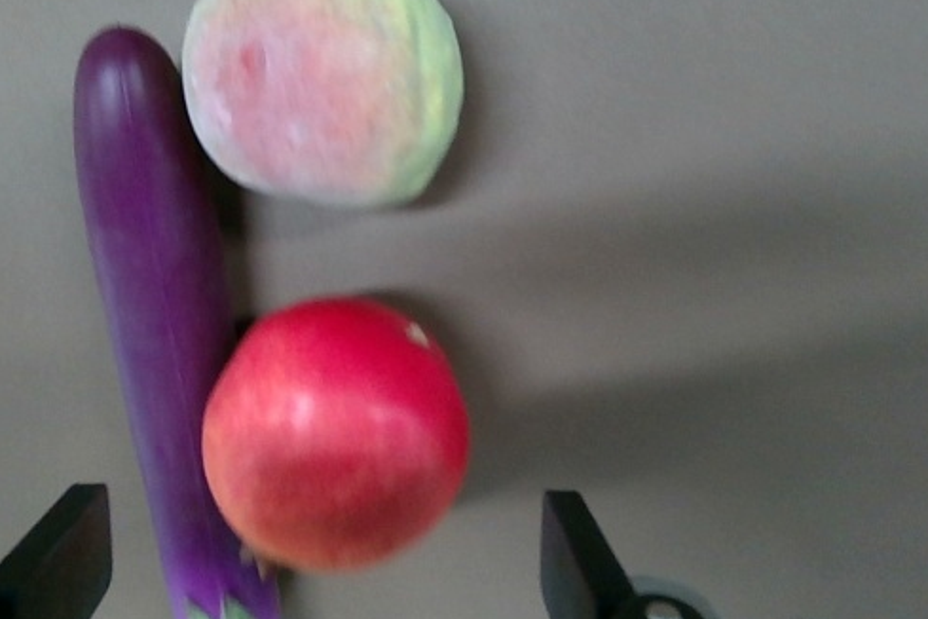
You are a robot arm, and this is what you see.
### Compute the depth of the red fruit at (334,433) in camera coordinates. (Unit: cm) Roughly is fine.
The camera is 18 cm from the red fruit at (334,433).

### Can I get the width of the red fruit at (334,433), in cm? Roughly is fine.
Looks like 7 cm.

